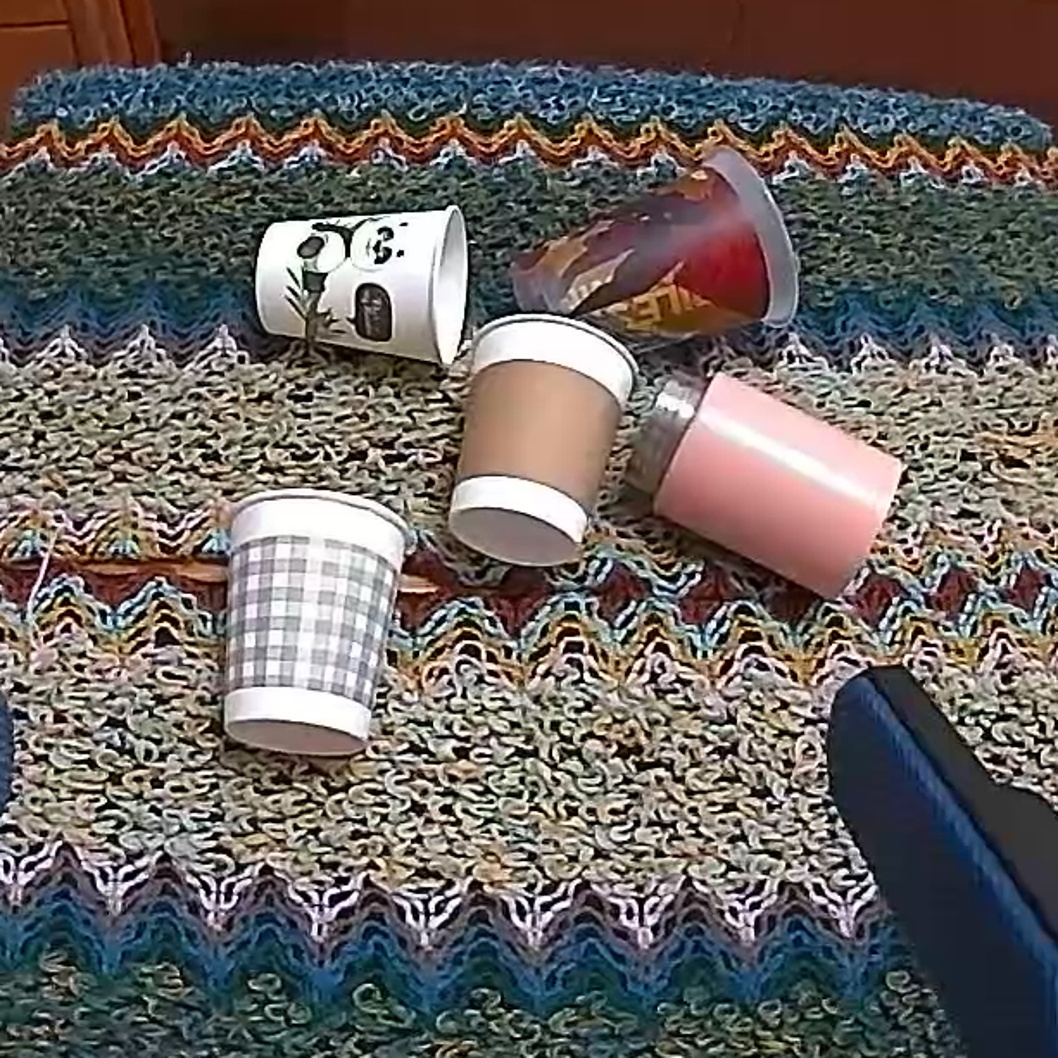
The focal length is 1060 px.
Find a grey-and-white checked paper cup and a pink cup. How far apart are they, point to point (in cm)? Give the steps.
Grey-and-white checked paper cup: at (314, 558), depth ~ 37.2 cm
Pink cup: at (736, 465), depth ~ 39.9 cm
Gap across the image ~ 16.3 cm
Depth gap = 39.9 - 37.2 = 2.7 cm
Distance = sqrt(gap across the image**2 + depth gap**2) = sqrt(16.3**2 + 2.7**2) = 16.5 cm
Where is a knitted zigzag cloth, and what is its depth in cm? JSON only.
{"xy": [525, 1041], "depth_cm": 32.7}
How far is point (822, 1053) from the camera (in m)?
0.317
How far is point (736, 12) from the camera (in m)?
1.368
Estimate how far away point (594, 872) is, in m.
0.363
